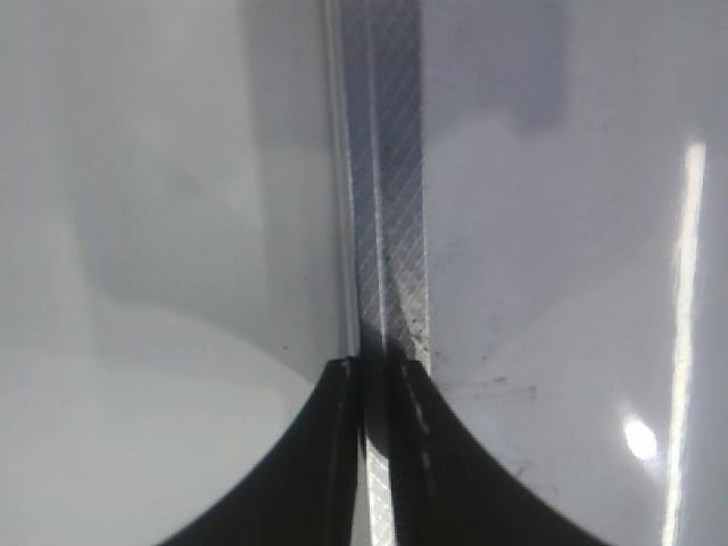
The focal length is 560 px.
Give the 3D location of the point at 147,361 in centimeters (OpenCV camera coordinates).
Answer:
(-4.8, 2.4, 12.5)

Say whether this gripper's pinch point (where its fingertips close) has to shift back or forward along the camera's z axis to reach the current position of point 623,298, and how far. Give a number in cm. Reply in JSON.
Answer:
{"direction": "forward", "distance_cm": 2.3}

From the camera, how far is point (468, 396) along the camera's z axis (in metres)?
0.14

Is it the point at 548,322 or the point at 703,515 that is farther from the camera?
the point at 703,515

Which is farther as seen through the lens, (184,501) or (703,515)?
(703,515)

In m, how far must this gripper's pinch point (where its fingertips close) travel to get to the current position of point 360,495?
0.04

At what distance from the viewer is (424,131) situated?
123mm

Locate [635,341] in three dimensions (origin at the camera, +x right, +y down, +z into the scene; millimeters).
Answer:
(71, 23, 148)

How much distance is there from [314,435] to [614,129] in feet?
0.32

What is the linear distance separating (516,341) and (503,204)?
1.40 inches

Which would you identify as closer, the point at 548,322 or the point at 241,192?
the point at 241,192

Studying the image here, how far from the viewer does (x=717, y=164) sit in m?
0.14

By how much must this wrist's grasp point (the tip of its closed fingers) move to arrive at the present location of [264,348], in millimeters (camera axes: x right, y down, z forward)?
(-25, -10, 9)

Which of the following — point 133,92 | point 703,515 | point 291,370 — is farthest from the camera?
point 703,515

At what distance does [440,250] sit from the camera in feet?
0.43

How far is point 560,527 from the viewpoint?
6.4cm

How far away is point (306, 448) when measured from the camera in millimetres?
83

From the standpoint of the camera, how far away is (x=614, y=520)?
16.2cm

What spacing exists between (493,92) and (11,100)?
0.10 m

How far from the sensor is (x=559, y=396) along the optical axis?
0.15 meters

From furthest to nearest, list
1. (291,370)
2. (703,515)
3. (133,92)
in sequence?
(703,515) → (291,370) → (133,92)

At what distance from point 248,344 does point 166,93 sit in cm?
5.7

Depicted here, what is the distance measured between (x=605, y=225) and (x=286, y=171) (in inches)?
3.08

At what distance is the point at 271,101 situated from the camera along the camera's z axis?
4.77 inches

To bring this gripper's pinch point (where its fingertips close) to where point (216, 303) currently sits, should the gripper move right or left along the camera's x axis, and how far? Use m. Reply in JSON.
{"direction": "left", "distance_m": 0.035}

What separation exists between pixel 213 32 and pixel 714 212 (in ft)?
0.41

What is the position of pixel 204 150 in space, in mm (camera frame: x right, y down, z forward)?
(-33, -22, 117)
